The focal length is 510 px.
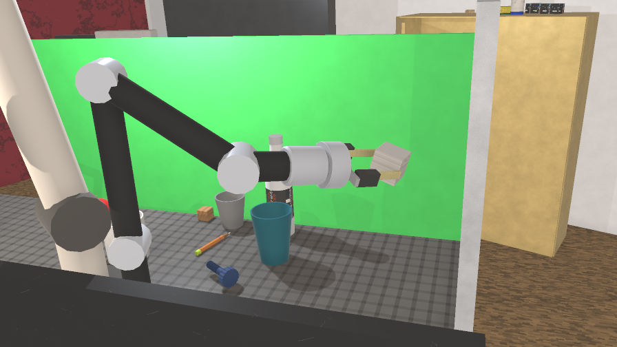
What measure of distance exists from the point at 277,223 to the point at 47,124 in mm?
436

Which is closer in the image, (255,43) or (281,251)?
(281,251)

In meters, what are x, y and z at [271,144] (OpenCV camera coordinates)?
(-0.079, -0.063, 1.084)

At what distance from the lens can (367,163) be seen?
4.640 ft

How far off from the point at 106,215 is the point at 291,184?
1.160 feet

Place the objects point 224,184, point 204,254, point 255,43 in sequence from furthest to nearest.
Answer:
1. point 255,43
2. point 204,254
3. point 224,184

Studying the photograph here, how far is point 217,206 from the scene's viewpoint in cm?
117.7

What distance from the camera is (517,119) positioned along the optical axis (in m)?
2.42

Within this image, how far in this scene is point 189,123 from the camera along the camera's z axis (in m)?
0.71

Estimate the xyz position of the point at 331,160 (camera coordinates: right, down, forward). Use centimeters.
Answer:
(3.4, -1.9, 74.6)

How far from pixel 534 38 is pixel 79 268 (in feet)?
6.98

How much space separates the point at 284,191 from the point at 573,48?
1.72 meters

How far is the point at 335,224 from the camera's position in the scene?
1.51 meters

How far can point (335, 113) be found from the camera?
4.570 ft

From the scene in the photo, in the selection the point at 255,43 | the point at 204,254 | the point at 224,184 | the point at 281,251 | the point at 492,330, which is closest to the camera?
the point at 224,184

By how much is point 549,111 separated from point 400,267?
66.31 inches

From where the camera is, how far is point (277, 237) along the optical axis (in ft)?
3.28

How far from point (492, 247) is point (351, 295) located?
6.390 ft

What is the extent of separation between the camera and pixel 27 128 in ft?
2.56

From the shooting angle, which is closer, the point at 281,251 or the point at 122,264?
the point at 122,264

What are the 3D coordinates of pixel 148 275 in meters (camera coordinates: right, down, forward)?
(-0.272, 0.174, 0.858)

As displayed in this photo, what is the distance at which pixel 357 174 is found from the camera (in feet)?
2.48

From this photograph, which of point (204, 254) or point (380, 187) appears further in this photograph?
point (380, 187)
